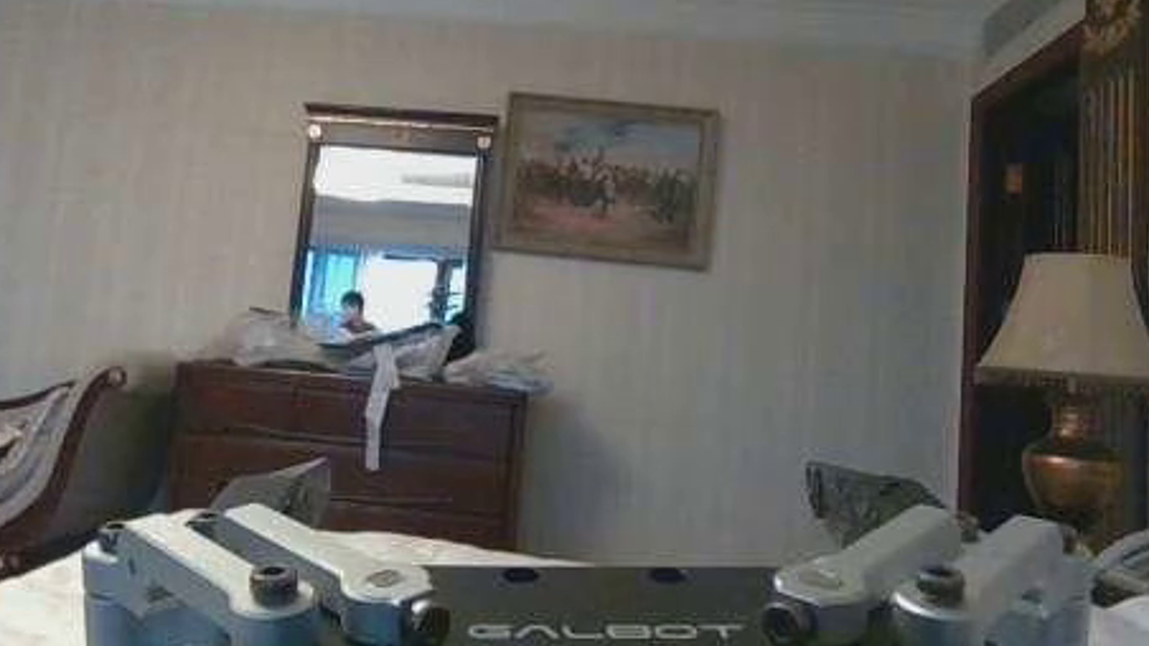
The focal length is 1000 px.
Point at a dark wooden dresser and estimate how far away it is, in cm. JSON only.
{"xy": [446, 479], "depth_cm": 324.3}
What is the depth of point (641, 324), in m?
3.772
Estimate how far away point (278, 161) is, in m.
3.924
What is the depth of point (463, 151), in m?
3.848
